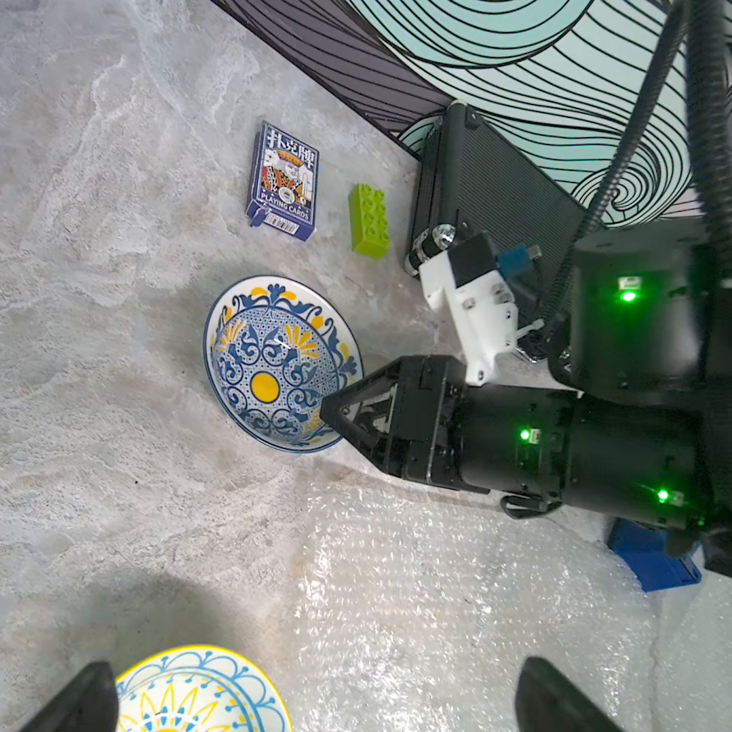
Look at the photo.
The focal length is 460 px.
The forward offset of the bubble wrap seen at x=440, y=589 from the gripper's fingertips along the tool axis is 21cm.
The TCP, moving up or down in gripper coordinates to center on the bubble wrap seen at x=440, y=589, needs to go 20cm down.
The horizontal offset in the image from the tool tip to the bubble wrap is 10cm to the right.
